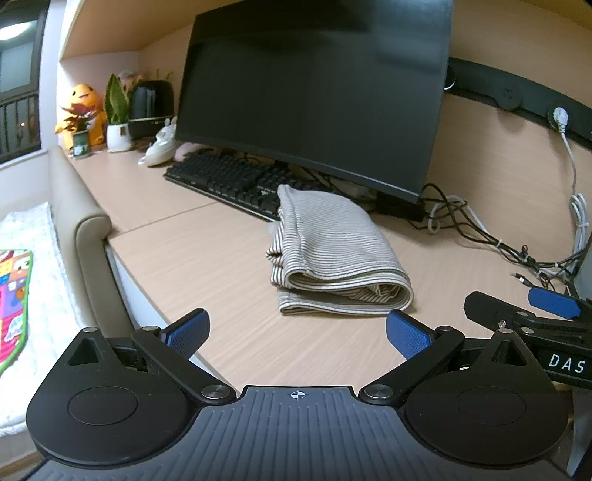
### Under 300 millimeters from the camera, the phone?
There isn't a phone in this view.

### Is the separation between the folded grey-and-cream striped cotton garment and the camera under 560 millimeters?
Yes.

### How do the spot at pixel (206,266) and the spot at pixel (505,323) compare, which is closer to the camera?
The spot at pixel (505,323) is closer to the camera.

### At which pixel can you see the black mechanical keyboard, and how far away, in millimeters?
(229,181), 577 millimeters

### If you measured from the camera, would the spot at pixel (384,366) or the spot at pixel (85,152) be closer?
It looks like the spot at pixel (384,366) is nearer.

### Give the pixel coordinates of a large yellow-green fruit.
I can't see the large yellow-green fruit here.

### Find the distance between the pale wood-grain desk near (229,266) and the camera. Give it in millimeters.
About 378 millimeters from the camera.

